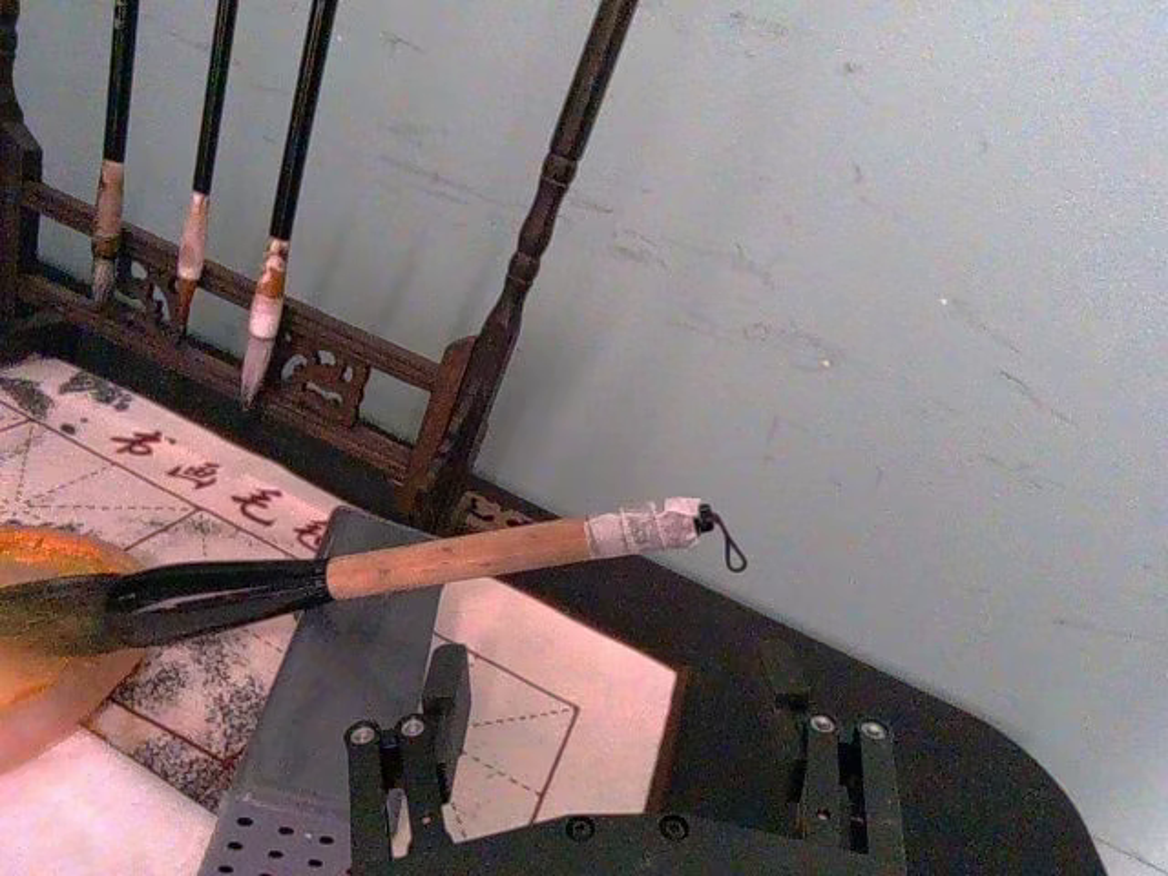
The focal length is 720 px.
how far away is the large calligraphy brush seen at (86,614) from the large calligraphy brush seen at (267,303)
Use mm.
146 millimeters
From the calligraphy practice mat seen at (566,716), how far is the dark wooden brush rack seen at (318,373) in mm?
191 millimeters
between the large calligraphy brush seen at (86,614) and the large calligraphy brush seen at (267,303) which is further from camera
The large calligraphy brush seen at (267,303)
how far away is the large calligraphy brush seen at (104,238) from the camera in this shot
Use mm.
314 millimeters
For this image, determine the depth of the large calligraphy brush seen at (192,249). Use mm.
310 millimeters
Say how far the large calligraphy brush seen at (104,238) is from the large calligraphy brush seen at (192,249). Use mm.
42 millimeters
